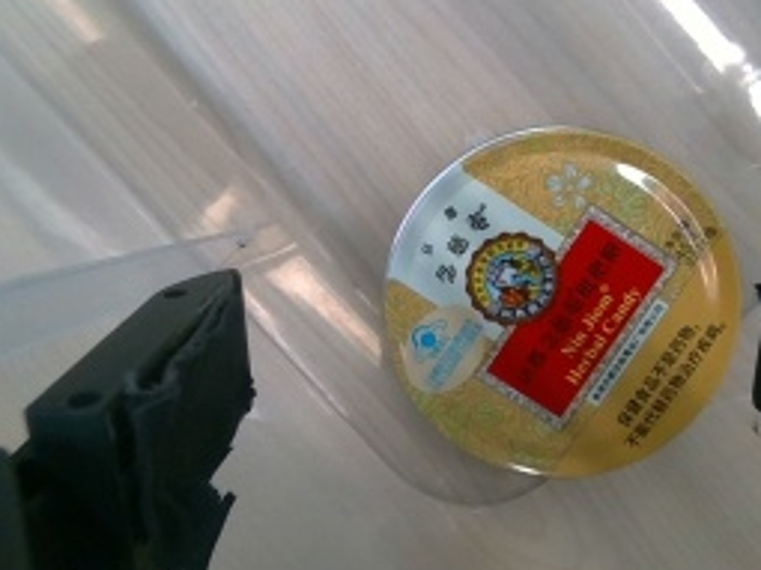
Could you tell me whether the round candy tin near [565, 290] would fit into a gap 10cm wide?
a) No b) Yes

b)

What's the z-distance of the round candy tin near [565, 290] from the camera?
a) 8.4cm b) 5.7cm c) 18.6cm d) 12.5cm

d)

